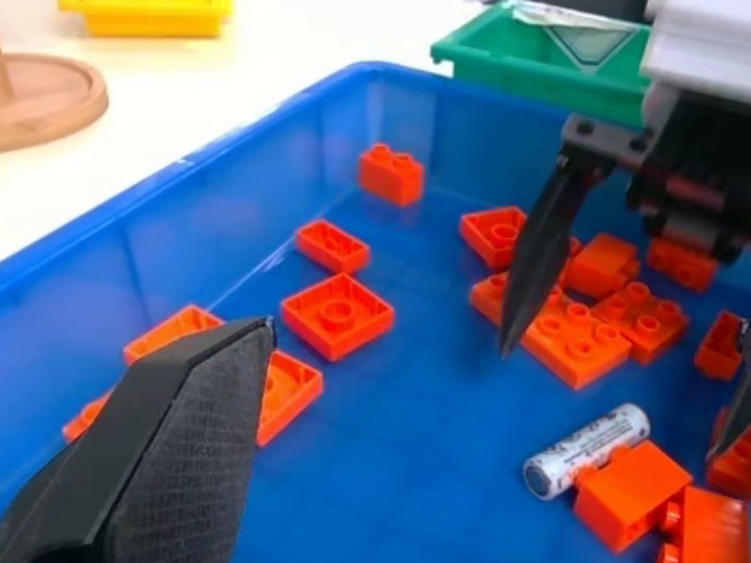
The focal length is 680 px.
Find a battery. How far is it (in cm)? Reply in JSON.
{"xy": [552, 470], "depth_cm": 20.5}
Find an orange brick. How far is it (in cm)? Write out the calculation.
Pixel: (624, 496)
Edges: (591, 526), (664, 453)
Size in the image = √((664 - 591)² + (526 - 453)²) = 103 px
True size ≈ 3.3 cm
Distance from the camera = focal length · true size / size in the image = 680 · 3.3 / 103 = 21.8 cm
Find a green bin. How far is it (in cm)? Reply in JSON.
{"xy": [558, 52], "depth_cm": 41.9}
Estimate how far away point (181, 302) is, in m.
0.25
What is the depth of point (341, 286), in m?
0.27
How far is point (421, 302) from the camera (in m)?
0.28
